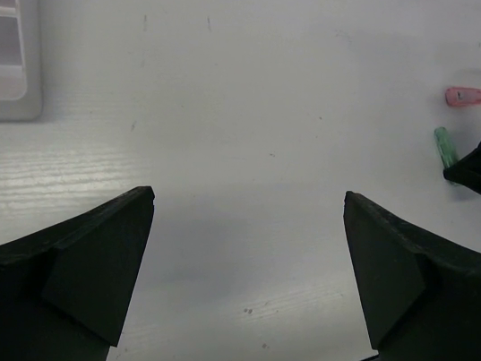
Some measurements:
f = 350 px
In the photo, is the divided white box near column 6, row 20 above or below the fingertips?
above
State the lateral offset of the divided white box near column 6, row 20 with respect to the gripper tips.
0.154 m left
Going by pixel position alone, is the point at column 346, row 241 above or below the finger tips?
below
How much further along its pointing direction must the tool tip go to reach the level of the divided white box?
roughly 0.122 m
